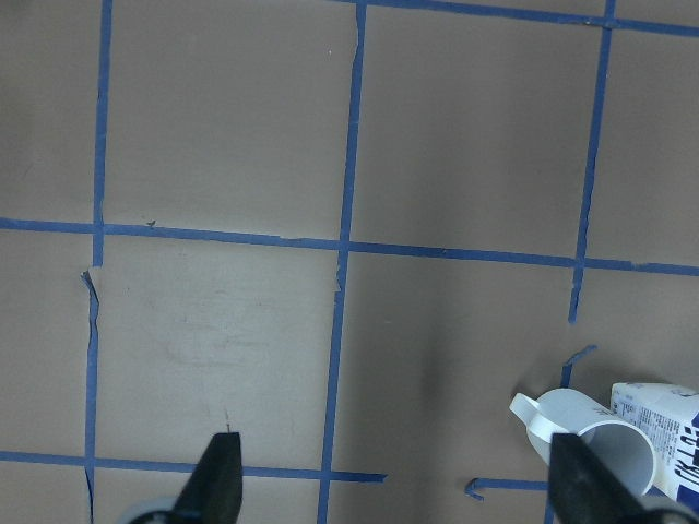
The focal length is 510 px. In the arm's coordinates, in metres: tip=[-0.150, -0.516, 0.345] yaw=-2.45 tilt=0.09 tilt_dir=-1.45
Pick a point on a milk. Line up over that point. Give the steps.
Milk: pixel (660, 426)
Where the gripper would land: (351, 307)
Offset right in the picture: about 0.274 m
Offset up in the picture: about -0.105 m
Picture right, in the arm's axes = (cos(yaw), sin(yaw)) = (cos(-2.45), sin(-2.45)) = (-0.770, -0.638)
Picture up, in the arm's axes = (-sin(yaw), cos(yaw)) = (0.638, -0.770)
Move = offset right * picture right + offset up * picture up = 0.274 * (-0.770, -0.638) + (-0.105) * (0.638, -0.770) = (-0.278, -0.094) m
Goal = tip + move = (-0.150, -0.516) + (-0.278, -0.094) = (-0.428, -0.610) m
Distance to move = sqrt((-0.278)^2 + (-0.094)^2) = 0.293 m
Lined up already (within 0.02 m)? 0.293 >= 0.02, so no
